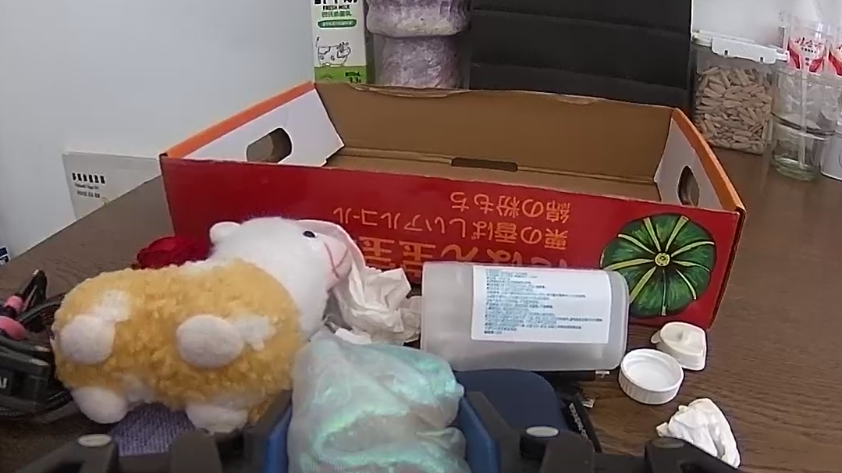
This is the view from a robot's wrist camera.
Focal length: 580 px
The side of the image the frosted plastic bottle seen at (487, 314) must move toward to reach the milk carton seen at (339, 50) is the left.
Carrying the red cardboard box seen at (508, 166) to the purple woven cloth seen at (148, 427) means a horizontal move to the left in the frame.
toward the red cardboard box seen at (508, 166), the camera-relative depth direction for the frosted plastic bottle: farther
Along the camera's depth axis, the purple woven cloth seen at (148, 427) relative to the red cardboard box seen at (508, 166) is closer.
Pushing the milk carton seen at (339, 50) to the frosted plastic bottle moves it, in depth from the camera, closer
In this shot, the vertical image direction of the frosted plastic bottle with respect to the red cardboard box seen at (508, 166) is down.
